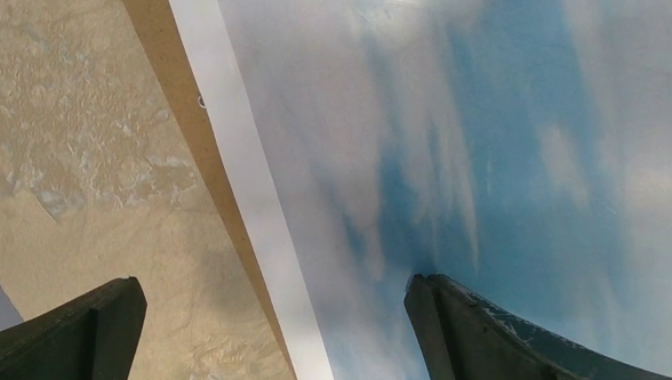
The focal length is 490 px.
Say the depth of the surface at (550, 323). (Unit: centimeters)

14.8 cm.

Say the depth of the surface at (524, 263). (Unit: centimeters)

14.4 cm.

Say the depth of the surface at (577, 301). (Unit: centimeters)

14.4 cm.

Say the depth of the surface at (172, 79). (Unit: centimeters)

15.1 cm.

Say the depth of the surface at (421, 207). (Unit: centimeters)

14.6 cm.

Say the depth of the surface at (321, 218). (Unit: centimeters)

15.5 cm.

